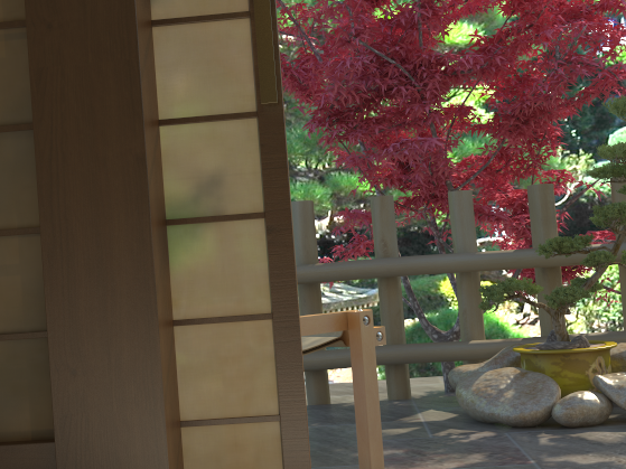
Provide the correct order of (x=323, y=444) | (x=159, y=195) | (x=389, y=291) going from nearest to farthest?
(x=159, y=195)
(x=323, y=444)
(x=389, y=291)

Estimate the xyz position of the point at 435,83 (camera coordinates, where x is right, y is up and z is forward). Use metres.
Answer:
(0.63, 0.79, 5.21)

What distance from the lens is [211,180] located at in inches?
96.7

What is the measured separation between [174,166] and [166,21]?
36 cm

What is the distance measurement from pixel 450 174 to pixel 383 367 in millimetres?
3411

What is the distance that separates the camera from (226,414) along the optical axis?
244 cm

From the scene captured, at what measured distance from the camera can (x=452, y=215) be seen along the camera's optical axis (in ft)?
16.5

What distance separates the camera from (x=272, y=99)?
7.87 ft

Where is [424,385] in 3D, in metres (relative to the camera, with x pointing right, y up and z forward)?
(0.70, -0.94, 6.22)

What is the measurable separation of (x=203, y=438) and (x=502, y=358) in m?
2.40

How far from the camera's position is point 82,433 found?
7.36 feet

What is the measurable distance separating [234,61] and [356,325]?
1090 mm

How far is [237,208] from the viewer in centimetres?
245

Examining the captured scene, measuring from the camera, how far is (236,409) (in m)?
2.44

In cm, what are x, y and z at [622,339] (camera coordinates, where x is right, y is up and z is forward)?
(149, -51, 486)

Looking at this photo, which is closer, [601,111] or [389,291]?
[389,291]

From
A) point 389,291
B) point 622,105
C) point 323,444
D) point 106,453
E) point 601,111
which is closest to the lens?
point 106,453

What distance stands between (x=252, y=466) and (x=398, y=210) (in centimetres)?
351

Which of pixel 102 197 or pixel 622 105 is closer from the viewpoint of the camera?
pixel 102 197

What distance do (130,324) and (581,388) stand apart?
2531mm

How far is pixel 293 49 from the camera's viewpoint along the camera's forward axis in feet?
28.2

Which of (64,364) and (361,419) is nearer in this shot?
(64,364)

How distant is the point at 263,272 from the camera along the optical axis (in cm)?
245
